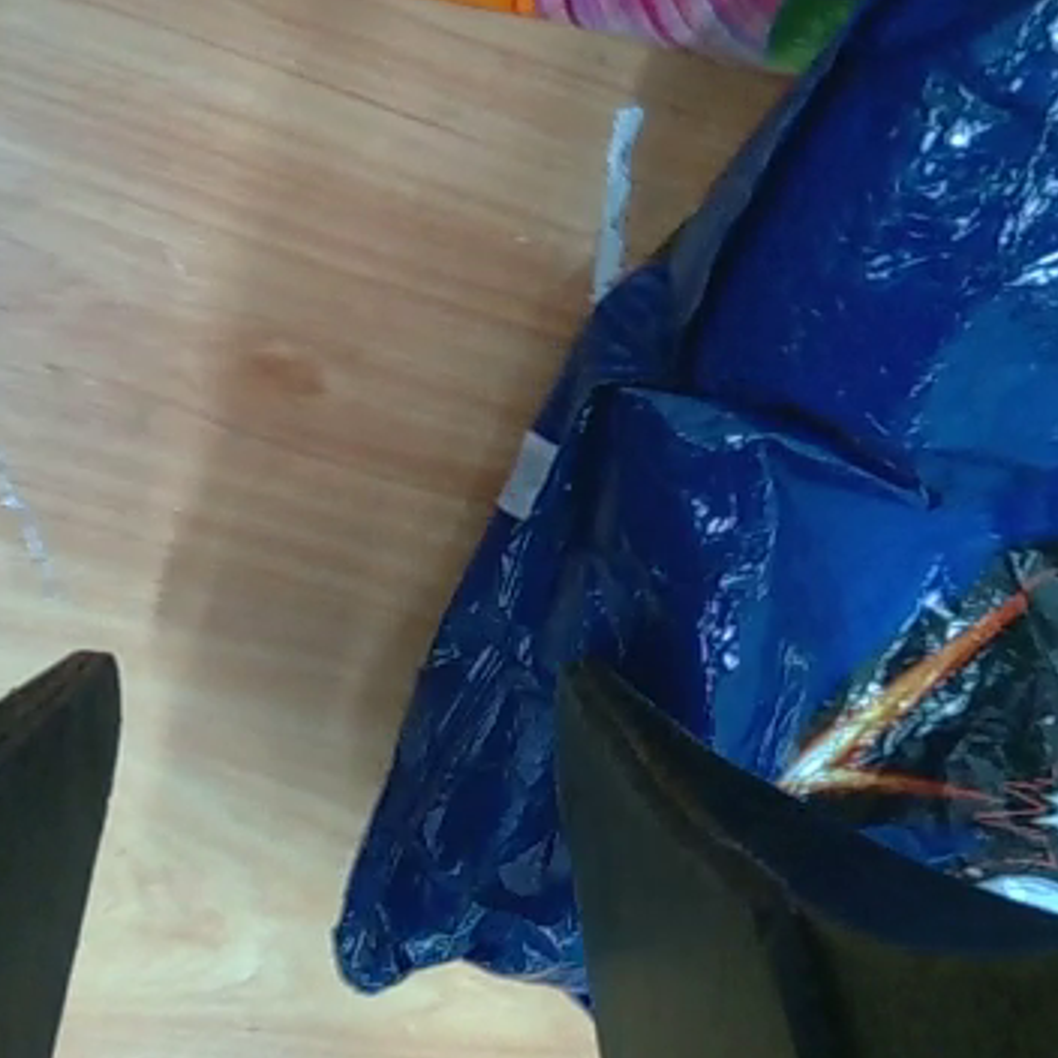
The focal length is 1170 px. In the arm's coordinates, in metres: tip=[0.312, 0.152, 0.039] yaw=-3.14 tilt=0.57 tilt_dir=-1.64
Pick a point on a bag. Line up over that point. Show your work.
Bag: pixel (942, 479)
Spot straight below the gripper: (330, 625)
Gap right in the image ≈ 0.068 m
Gap up in the image ≈ 0.030 m
Image right, in the arm's axes = (cos(yaw), sin(yaw)) = (cos(-3.14), sin(-3.14)) = (-1.000, -0.002)
Image up, in the arm's axes = (-sin(yaw), cos(yaw)) = (0.002, -1.000)
Move = gap right × image right + gap up × image up = 0.068 × (-1.000, -0.002) + 0.030 × (0.002, -1.000) = (-0.068, -0.030) m
Target = tip + move = (0.312, 0.152) + (-0.068, -0.030) = (0.244, 0.122) m
Distance to move = √((-0.068)² + (-0.030)²) = 0.074 m
Lined up already (within 0.02 m)? 0.074 ≥ 0.02, so no
